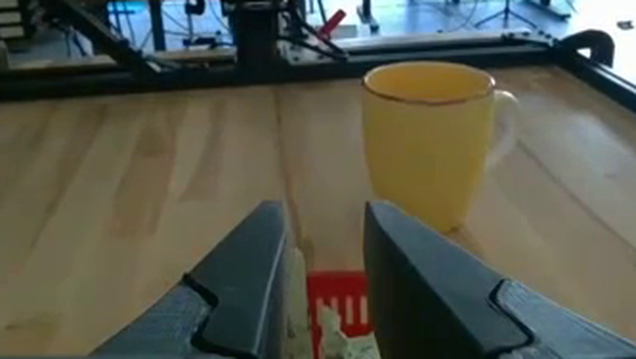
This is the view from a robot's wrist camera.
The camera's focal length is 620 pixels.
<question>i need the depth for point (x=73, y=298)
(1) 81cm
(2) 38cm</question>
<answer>2</answer>
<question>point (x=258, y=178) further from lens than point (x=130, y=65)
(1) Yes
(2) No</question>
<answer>2</answer>
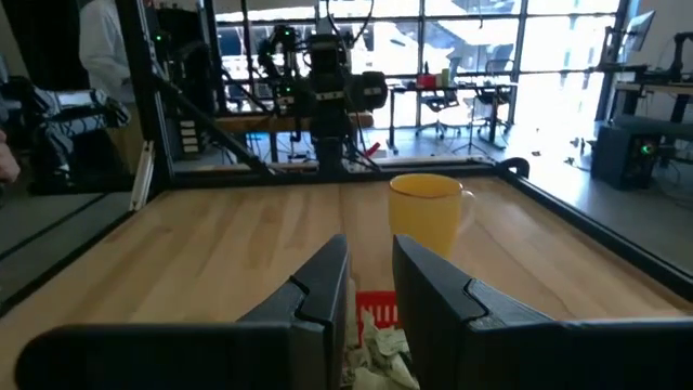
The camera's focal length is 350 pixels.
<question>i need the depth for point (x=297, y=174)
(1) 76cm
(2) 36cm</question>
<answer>1</answer>
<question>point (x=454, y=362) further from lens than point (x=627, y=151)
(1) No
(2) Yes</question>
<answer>1</answer>
